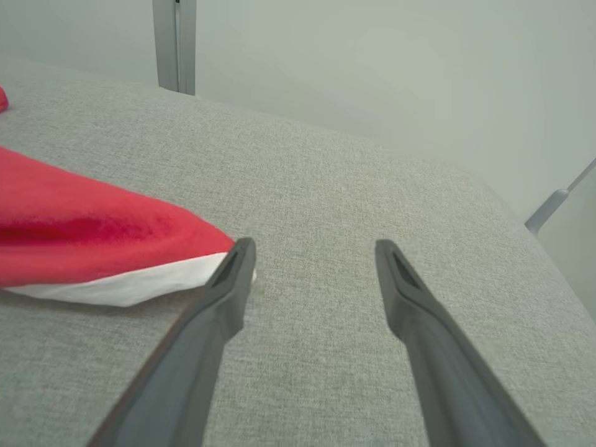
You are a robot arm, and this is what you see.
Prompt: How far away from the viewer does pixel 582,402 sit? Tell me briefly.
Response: Roughly 18.5 centimeters from the viewpoint.

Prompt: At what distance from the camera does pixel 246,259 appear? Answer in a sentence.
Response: I'd say 9.7 centimeters.

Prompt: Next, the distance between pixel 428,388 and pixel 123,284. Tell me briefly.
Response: Estimated: 13.4 centimeters.

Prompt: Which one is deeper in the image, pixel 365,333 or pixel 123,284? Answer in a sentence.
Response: That's pixel 365,333.

